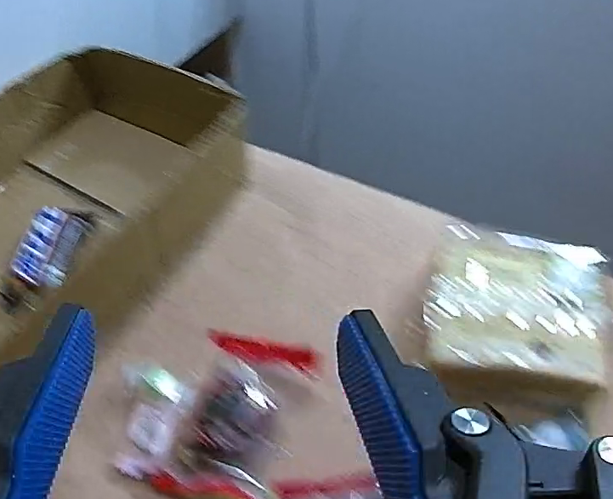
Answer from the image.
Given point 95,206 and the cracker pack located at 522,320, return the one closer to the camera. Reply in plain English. Closer: the cracker pack located at 522,320
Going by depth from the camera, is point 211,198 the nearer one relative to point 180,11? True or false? true
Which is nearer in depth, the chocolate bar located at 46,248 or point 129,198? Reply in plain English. The chocolate bar located at 46,248 sits closer.
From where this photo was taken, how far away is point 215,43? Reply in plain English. Looks like 799 mm.
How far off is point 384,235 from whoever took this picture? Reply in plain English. Its depth is about 328 mm.
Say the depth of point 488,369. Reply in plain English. Approximately 244 mm.
